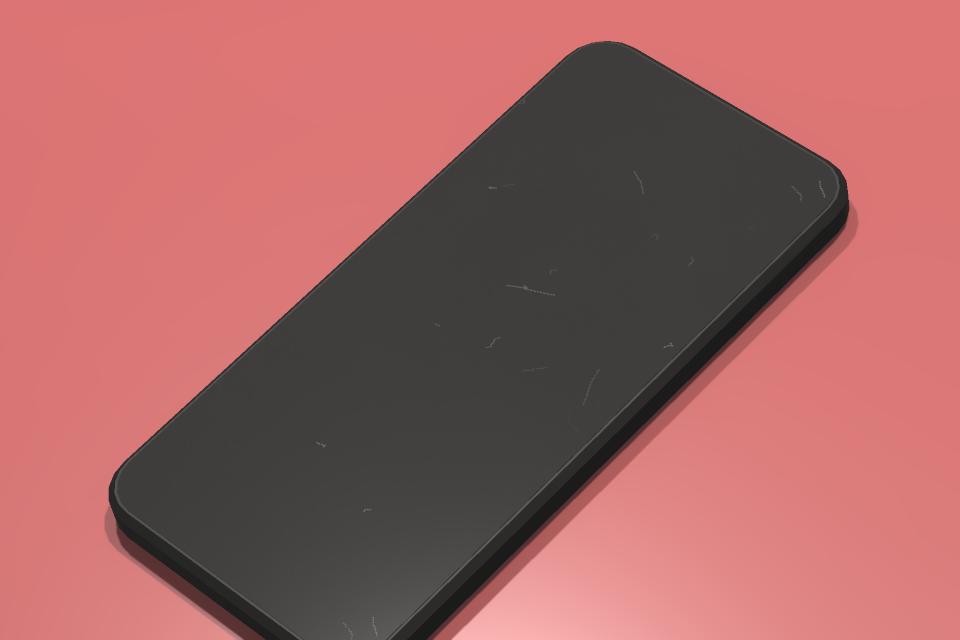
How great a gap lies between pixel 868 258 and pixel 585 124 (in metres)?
0.063

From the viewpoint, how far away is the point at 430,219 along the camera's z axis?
0.694m

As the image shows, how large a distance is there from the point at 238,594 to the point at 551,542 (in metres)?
0.058

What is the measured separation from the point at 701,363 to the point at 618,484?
2.9 centimetres

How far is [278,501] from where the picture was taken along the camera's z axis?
65.8 centimetres

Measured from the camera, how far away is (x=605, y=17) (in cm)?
73.1

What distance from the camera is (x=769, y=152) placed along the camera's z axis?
693 millimetres

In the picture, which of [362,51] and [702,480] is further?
[362,51]

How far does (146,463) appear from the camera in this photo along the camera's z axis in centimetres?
66.7

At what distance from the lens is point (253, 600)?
25.40 inches

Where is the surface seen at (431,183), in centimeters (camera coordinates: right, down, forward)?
(-0.9, -2.7, 70.0)

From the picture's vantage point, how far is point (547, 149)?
2.300ft

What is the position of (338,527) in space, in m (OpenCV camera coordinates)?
(-0.026, 0.038, 0.653)

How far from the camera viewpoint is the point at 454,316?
2.227 ft

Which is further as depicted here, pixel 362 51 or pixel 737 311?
pixel 362 51

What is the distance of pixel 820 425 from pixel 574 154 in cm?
7.8
